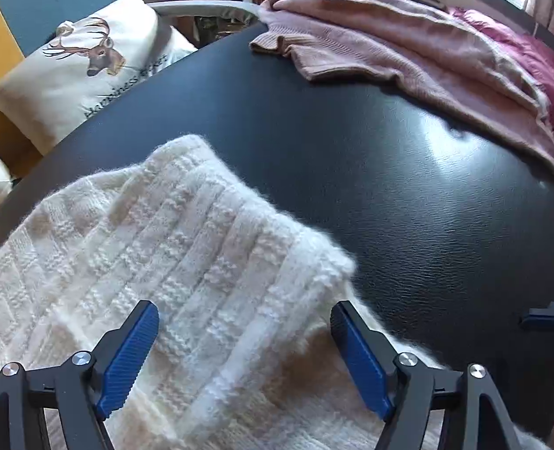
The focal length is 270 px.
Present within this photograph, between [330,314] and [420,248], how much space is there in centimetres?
8.2

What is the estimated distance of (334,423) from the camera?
0.09 m

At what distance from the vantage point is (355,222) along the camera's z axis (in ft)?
0.54

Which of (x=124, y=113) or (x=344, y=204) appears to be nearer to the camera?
(x=344, y=204)

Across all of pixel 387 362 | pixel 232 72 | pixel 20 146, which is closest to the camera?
pixel 387 362

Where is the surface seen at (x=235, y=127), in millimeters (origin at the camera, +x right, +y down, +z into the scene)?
(-32, -79, 206)

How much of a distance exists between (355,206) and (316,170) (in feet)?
0.12

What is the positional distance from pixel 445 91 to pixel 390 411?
322 millimetres

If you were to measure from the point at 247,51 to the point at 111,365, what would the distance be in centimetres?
34.8

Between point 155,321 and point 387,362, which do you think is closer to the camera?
point 387,362

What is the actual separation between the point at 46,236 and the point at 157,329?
11.2 cm

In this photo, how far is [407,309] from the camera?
13.4cm

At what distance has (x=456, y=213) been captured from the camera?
17.1cm

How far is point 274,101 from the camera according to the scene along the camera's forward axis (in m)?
0.23

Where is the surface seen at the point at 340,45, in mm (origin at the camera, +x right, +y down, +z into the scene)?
(88, -224, 280)

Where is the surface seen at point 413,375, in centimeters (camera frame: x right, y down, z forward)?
(4.3, 4.5, 6.6)

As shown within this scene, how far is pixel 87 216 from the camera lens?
0.14 m

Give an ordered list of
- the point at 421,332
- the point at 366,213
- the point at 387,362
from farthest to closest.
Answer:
the point at 366,213
the point at 421,332
the point at 387,362

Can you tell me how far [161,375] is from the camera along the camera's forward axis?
0.10 meters

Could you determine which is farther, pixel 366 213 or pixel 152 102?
pixel 152 102

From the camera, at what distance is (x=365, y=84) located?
0.25 metres

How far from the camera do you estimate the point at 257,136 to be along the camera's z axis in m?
0.20

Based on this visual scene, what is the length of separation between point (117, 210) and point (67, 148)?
0.14m
